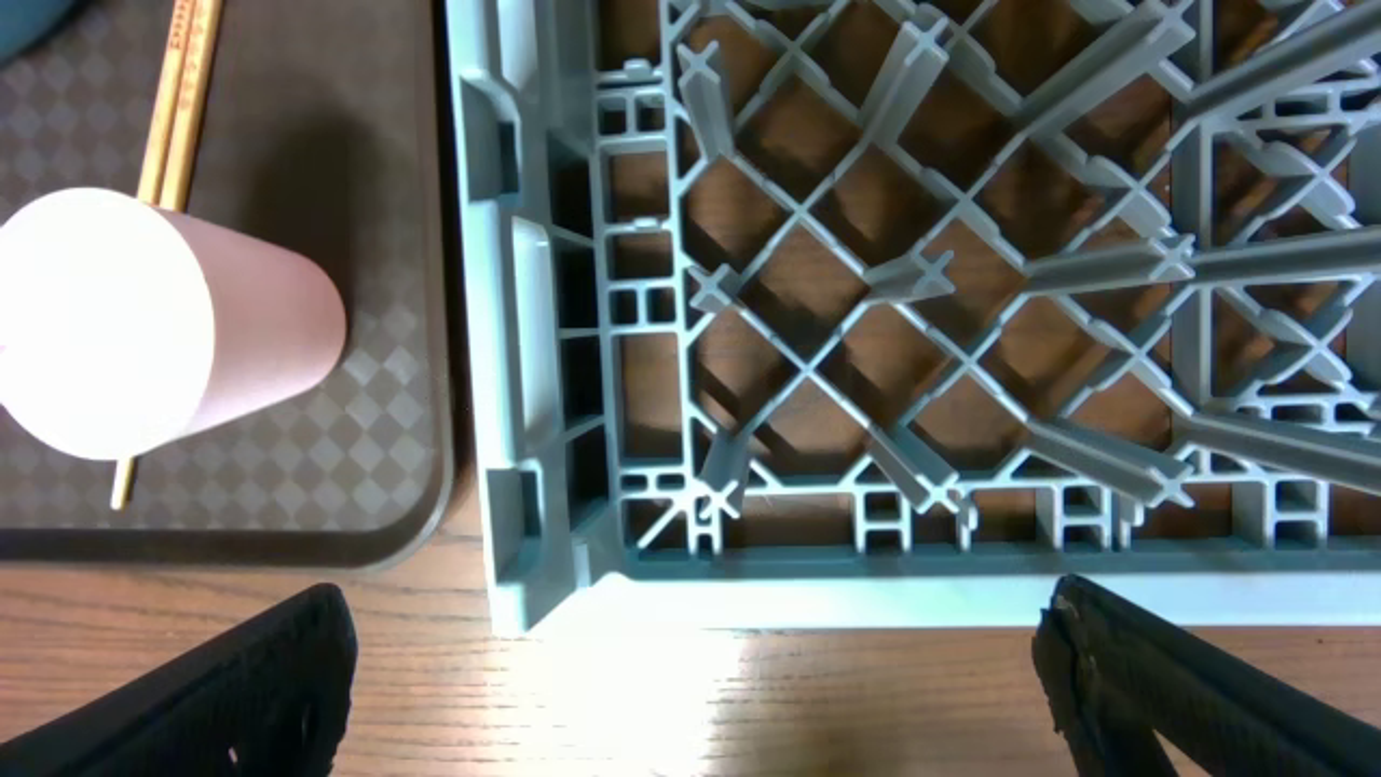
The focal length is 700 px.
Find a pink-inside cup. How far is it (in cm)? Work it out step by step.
Pixel: (152, 324)
Edges: (173, 212), (173, 441)
Size in the image = 441 - 212 = 229 px
True size ~ 6.5 cm
Distance = focal length * true size / size in the image = 700 * 6.5 / 229 = 19.9 cm
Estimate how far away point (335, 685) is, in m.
0.093
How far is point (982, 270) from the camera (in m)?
0.249
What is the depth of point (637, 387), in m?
0.267
